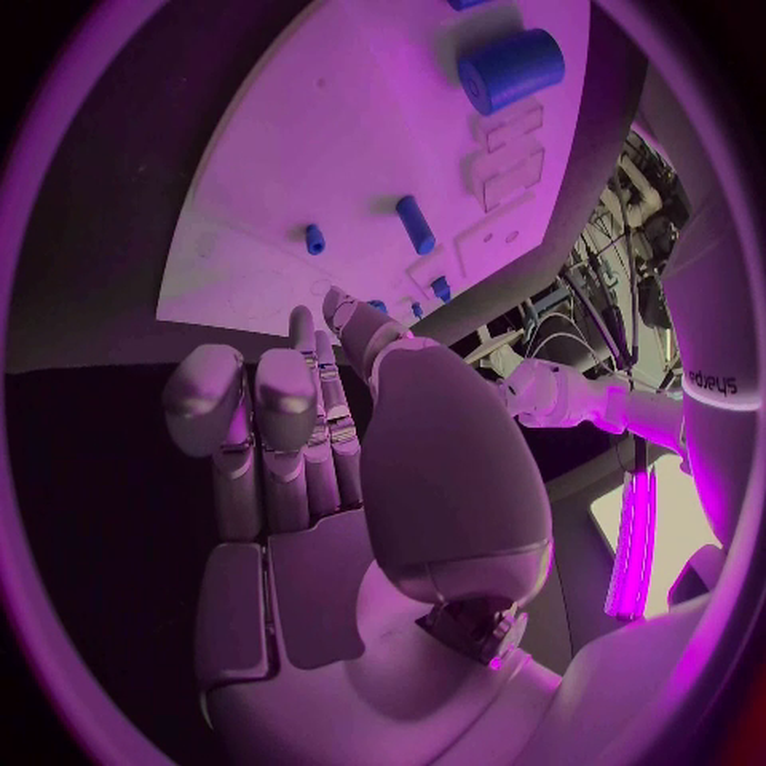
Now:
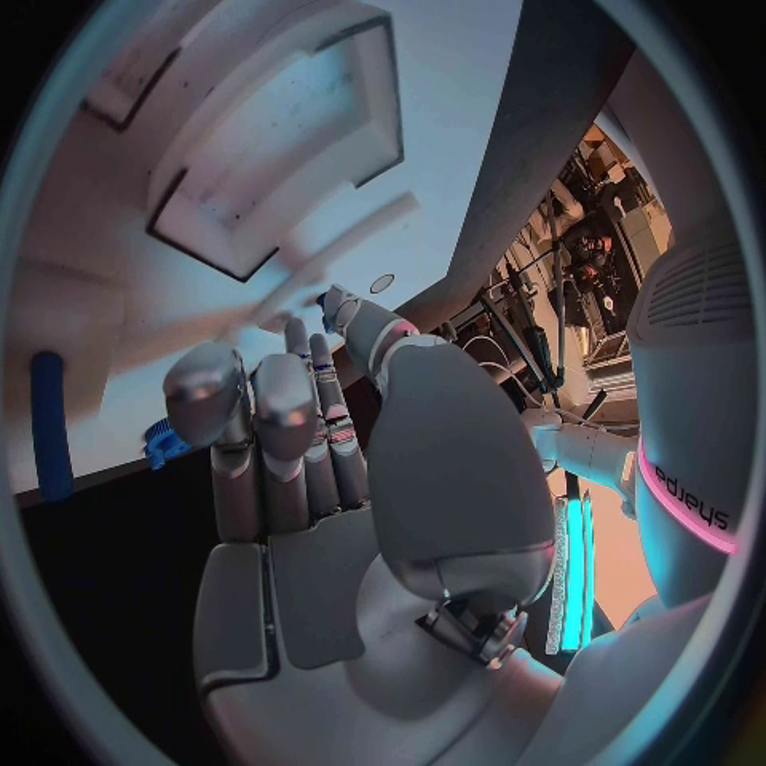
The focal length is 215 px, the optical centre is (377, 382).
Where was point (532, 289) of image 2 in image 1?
[612, 278]
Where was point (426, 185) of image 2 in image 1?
[536, 189]
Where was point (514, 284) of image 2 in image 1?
[595, 268]
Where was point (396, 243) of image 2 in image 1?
[519, 216]
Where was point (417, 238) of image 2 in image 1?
[528, 215]
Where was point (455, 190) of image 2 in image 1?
[548, 191]
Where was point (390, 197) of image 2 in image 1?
[521, 194]
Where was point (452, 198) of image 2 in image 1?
[546, 194]
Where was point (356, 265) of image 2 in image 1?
[502, 225]
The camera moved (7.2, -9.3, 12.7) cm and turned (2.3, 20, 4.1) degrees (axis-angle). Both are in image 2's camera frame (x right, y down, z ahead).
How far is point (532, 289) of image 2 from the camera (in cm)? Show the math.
Match in image 1: (612, 278)
Lens distortion: too large to triangulate
Depth by eye ≈ 113.3 cm
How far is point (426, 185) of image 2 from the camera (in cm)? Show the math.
Match in image 1: (536, 189)
Lens distortion: too large to triangulate
Depth by eye ≈ 9.6 cm
